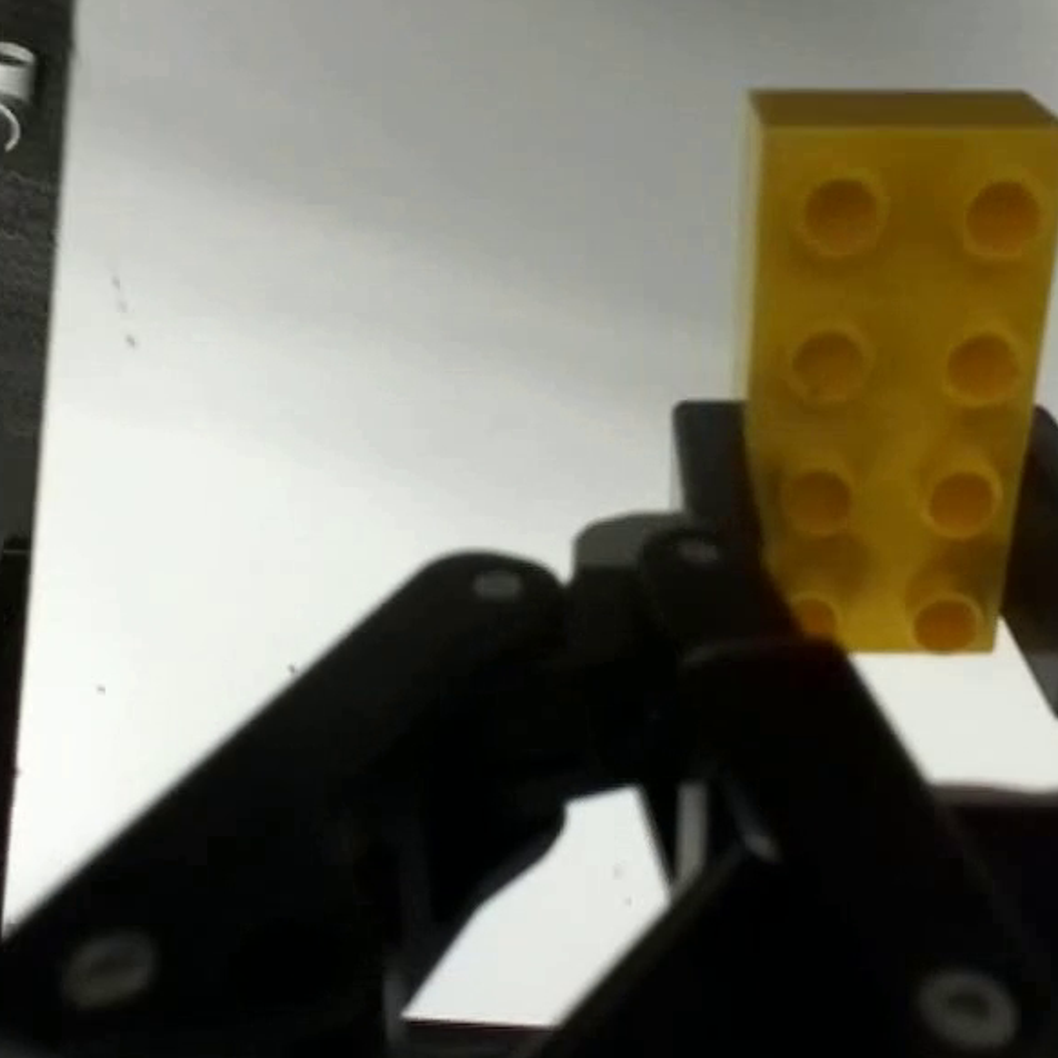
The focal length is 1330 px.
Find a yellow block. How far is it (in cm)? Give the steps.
Pixel: (909, 180)
Edges: (748, 366), (1035, 374)
Size in the image = √((1035 − 748)² + (374 − 366)²) = 287 px
True size ≈ 3.0 cm
Distance = focal length × true size ÷ size in the image = 1330 × 3.0 ÷ 287 = 13.9 cm
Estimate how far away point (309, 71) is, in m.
0.251
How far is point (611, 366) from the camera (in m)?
0.293
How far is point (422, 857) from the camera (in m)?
0.104
